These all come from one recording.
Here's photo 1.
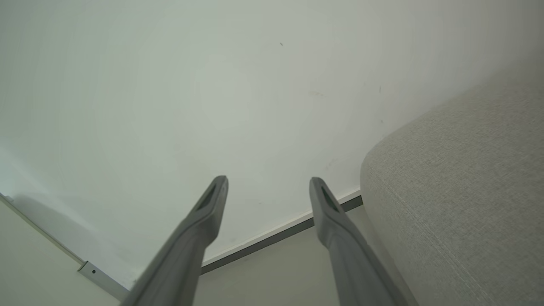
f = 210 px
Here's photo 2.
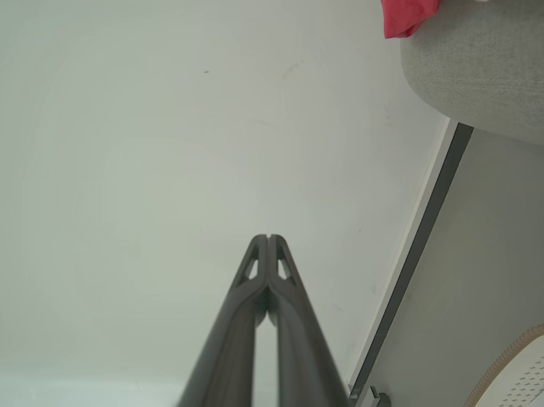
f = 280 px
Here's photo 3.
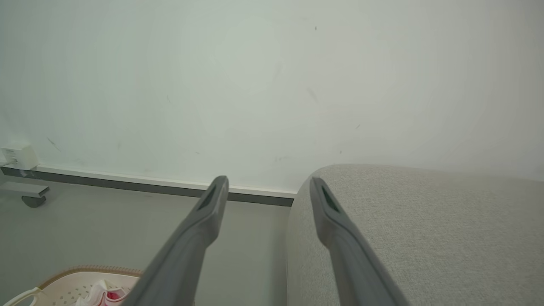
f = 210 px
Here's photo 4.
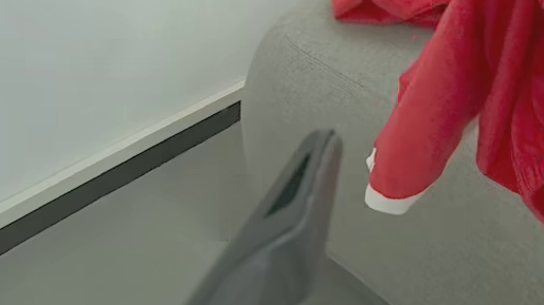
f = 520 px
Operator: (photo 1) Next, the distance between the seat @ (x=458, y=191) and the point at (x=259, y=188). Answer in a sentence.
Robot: I get 573 millimetres.
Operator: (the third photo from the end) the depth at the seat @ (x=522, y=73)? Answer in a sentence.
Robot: The camera is 184 millimetres from the seat @ (x=522, y=73).
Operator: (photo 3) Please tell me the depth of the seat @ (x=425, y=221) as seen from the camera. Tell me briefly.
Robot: Roughly 278 millimetres.
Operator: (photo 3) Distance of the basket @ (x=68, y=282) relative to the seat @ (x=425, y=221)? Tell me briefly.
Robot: Around 634 millimetres, point to point.
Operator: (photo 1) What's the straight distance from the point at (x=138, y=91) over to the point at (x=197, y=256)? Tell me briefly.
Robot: Somewhere around 696 millimetres.
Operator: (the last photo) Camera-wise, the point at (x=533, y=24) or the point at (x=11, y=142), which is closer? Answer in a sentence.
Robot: I'd say the point at (x=533, y=24).
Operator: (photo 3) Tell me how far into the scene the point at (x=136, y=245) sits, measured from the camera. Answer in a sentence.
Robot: The point at (x=136, y=245) sits about 610 millimetres away.
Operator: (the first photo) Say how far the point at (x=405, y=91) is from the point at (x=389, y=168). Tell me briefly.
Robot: About 376 millimetres.
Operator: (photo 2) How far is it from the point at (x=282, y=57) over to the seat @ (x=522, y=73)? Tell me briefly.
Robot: About 440 millimetres apart.
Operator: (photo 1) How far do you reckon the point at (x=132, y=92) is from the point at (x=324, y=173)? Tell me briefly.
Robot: Straight line: 645 millimetres.
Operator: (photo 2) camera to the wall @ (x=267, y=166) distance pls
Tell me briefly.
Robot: About 631 millimetres from the camera.
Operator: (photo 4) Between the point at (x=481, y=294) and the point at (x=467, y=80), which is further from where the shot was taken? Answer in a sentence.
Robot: The point at (x=481, y=294) is further away.
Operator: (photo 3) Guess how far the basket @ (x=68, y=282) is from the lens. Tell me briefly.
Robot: Roughly 382 millimetres from the viewpoint.
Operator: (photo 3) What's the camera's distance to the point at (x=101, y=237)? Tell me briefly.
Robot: 623 millimetres, roughly.
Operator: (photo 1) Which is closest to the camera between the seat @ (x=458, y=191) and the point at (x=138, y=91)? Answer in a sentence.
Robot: The seat @ (x=458, y=191) is nearer.
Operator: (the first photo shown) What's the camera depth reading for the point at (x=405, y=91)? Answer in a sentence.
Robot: That's 577 millimetres.
